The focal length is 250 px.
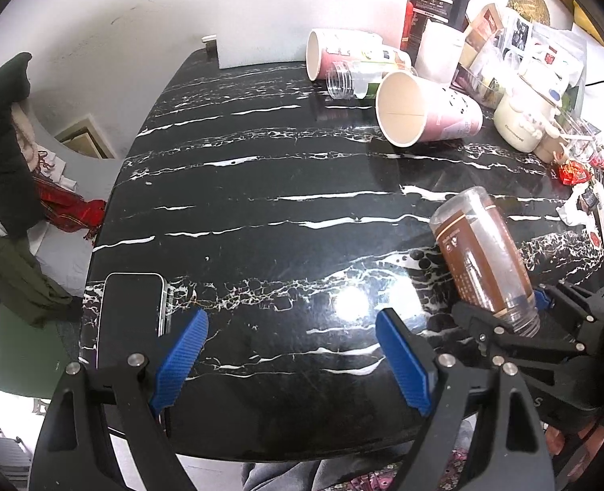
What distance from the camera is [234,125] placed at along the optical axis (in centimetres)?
28.0

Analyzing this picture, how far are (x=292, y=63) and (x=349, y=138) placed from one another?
25.5cm

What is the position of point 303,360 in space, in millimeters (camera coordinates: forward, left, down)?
(165, -2, 83)

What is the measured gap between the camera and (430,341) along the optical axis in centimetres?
16.7

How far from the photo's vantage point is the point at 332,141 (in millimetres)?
264

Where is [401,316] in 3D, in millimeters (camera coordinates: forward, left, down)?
(178, -79, 57)

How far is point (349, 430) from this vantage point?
140 mm

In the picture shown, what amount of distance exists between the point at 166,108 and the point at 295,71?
0.760ft

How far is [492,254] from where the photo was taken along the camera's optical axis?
0.432 ft

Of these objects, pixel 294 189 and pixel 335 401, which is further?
pixel 294 189

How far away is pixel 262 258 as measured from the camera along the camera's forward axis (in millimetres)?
200

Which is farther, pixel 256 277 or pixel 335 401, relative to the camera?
pixel 256 277

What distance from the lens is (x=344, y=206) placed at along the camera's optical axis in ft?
0.73

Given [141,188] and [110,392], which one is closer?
[110,392]

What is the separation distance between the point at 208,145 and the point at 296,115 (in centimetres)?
11.8

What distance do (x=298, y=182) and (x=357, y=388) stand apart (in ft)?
0.62

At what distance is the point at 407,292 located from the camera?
0.612ft

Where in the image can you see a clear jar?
(349, 81)

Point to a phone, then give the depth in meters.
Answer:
(131, 315), 0.167 meters
